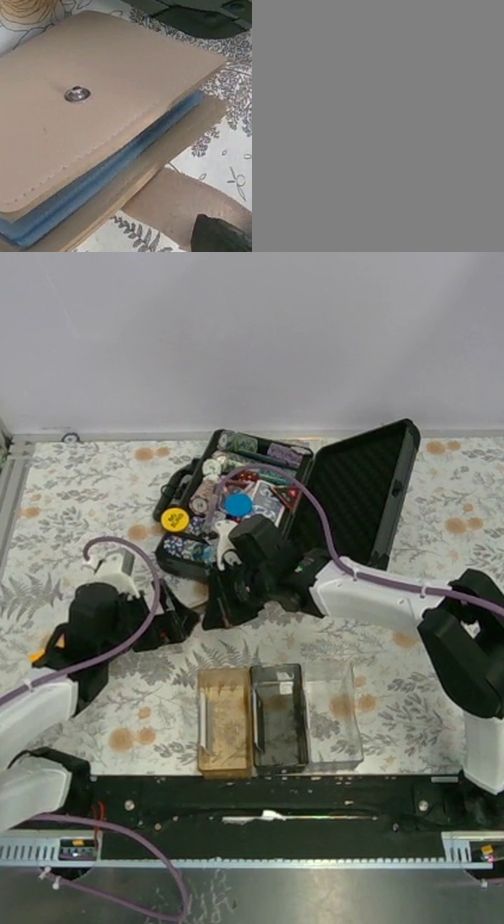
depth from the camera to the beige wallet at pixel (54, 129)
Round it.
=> around 6 inches
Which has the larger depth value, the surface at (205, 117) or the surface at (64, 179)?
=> the surface at (205, 117)
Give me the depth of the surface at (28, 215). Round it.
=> around 6 inches
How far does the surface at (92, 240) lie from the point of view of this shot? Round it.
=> around 9 inches
